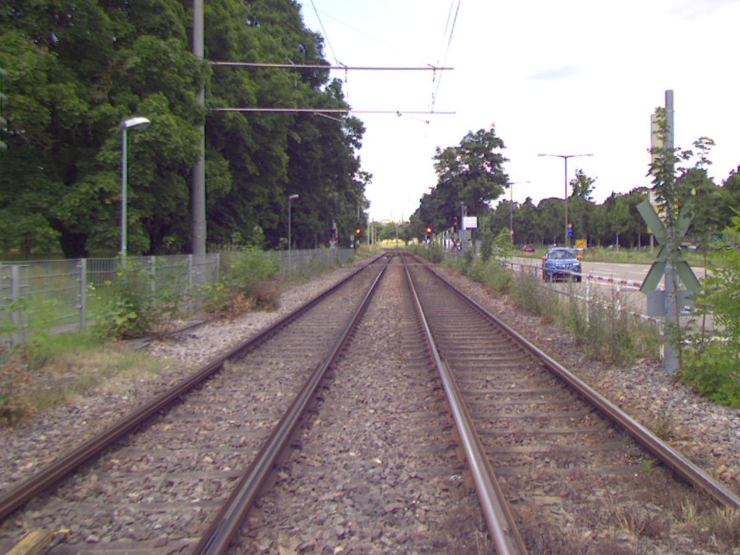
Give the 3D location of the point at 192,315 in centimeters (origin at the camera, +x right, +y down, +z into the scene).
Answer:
(-385, 78, 1725)

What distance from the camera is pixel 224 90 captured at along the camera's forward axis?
3254cm

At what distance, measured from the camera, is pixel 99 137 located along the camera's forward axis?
2314 cm

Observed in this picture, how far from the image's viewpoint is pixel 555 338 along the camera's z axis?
42.1 ft

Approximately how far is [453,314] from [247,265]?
542 centimetres

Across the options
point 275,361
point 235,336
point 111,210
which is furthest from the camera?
point 111,210

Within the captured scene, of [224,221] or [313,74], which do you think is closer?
[224,221]

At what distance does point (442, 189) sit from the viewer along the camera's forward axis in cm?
7353

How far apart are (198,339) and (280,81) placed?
89.6 feet

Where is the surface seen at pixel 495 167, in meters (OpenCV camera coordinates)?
(12.21, -10.26, 73.56)

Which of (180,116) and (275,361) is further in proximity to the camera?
(180,116)

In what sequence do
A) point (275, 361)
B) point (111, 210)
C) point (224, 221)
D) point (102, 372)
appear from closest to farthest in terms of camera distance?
point (102, 372), point (275, 361), point (111, 210), point (224, 221)

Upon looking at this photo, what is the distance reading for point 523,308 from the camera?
18122mm

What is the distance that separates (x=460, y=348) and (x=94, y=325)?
5662mm

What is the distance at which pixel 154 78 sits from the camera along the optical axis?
23.4 m

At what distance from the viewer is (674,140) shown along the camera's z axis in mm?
9534

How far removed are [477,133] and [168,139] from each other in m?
56.2

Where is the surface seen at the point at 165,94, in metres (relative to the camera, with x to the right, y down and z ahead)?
(-6.11, -5.34, 23.49)

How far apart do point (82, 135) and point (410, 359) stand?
51.7ft

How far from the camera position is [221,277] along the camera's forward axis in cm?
1793

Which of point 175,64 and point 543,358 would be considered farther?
point 175,64

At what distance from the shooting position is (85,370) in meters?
9.38

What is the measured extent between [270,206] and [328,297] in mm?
26242
